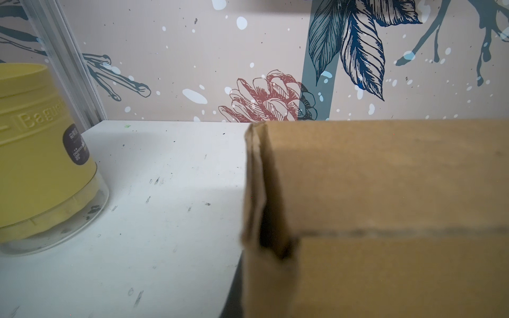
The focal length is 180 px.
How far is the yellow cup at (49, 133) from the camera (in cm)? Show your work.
Real span ≈ 14.4 cm
Edges: (49, 73), (49, 228)
Span in pixels = 228 − 73 = 155 px
Distance from the camera = focal length × real span ÷ span in pixels = 180 × 14.4 ÷ 155 = 16.7 cm
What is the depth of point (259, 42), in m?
0.418
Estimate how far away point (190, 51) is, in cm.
42.4
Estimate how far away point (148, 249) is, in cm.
19.2
